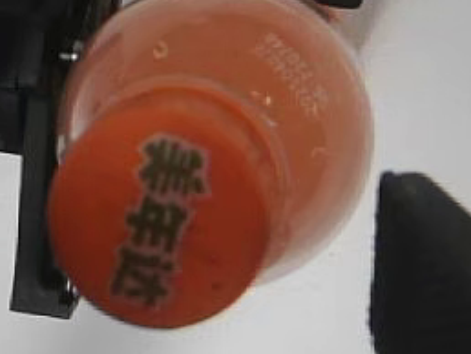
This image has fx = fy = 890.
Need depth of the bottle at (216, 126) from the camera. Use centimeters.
11.5 cm.

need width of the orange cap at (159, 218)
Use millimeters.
30 mm.

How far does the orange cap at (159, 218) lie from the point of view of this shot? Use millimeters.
113 mm.

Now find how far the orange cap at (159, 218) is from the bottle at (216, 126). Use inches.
0.5 in.

